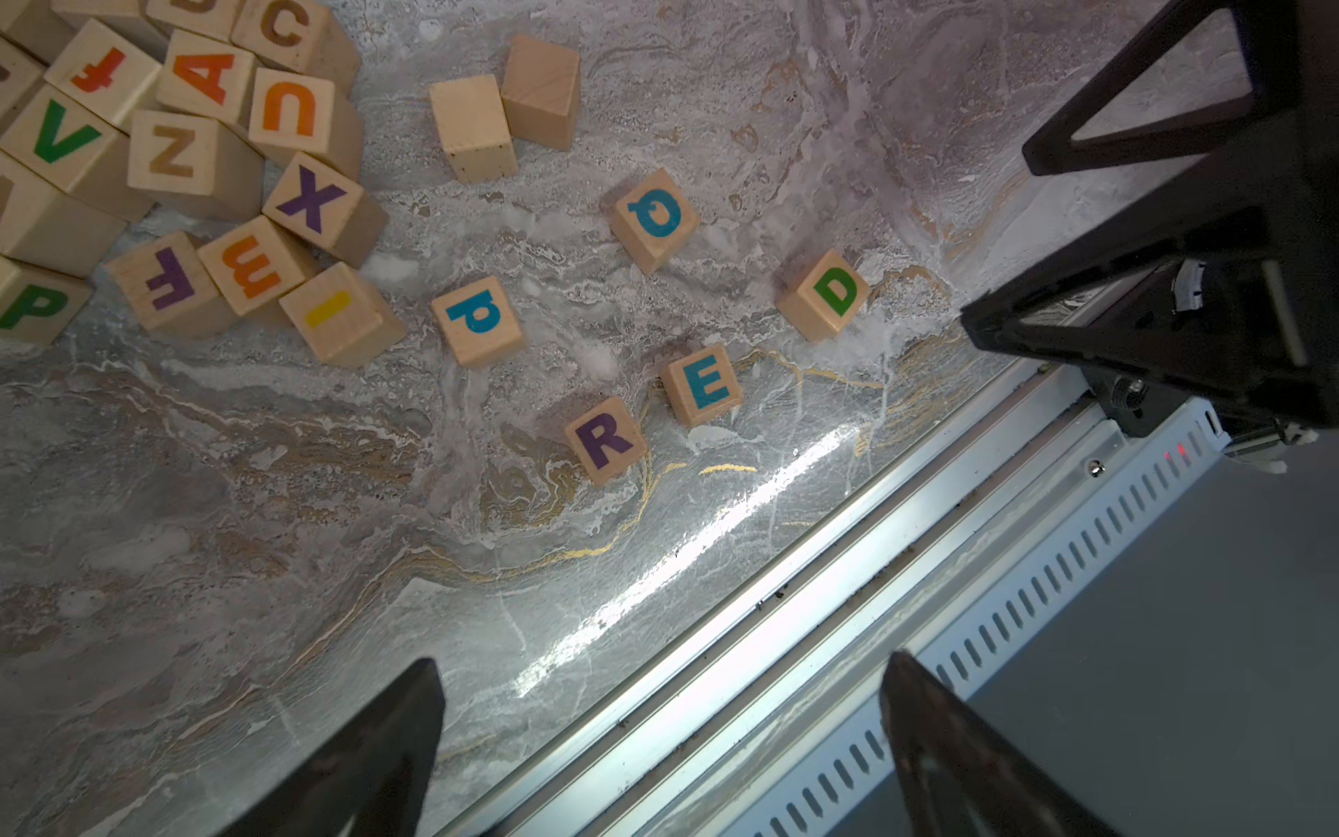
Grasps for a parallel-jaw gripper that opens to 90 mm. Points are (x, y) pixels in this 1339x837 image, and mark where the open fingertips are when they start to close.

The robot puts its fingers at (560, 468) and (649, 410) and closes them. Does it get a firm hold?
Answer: Yes

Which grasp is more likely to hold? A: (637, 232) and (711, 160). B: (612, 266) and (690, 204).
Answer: B

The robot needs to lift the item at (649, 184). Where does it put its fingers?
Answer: [[600, 272], [695, 187]]

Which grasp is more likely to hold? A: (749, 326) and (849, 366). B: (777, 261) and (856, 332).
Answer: B

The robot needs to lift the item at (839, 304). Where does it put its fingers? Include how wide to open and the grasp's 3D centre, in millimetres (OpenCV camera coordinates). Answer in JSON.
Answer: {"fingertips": [[778, 266], [847, 338]], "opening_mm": 53, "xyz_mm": [81, -56, 254]}

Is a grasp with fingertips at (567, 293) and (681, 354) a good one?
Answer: No

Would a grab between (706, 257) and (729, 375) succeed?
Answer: No

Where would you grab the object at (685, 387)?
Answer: [[649, 410], [739, 368]]

